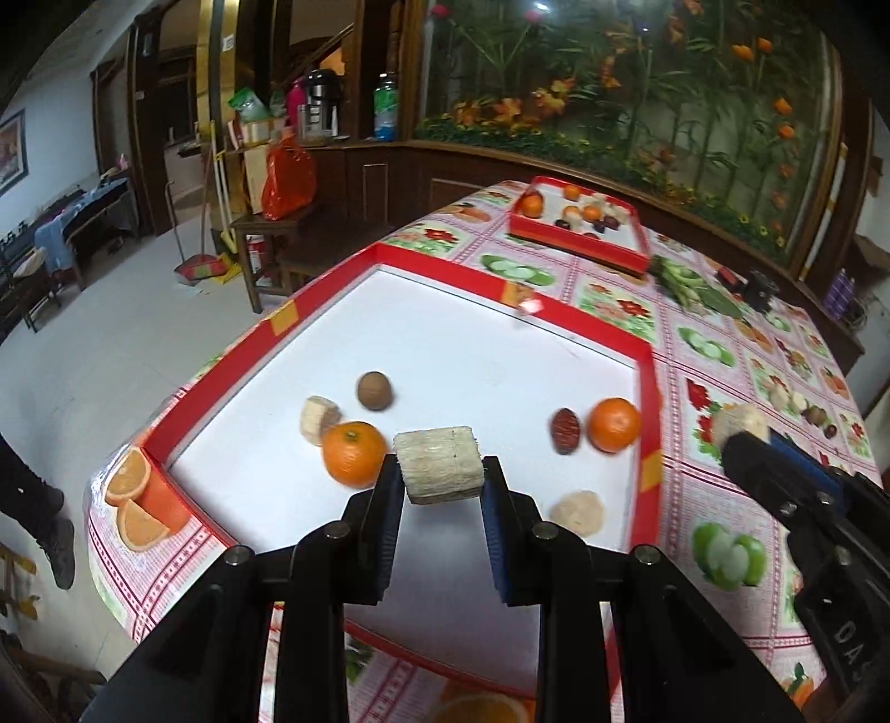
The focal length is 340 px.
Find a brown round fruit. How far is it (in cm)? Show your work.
Pixel: (375, 390)
Edges: (374, 371), (374, 410)
Apparent span = 410 − 371 = 39 px
True span ≈ 2.2 cm
Distance from the camera = focal length × true span / apparent span = 340 × 2.2 / 39 = 19.2 cm
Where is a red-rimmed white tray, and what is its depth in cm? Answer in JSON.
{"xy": [440, 325], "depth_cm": 26.6}
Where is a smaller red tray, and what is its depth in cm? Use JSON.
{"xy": [613, 247], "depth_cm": 37.9}
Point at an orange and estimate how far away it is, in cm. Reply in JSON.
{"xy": [354, 447], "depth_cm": 15.1}
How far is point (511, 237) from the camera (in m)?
0.429
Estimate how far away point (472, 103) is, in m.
1.040
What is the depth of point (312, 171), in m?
1.159
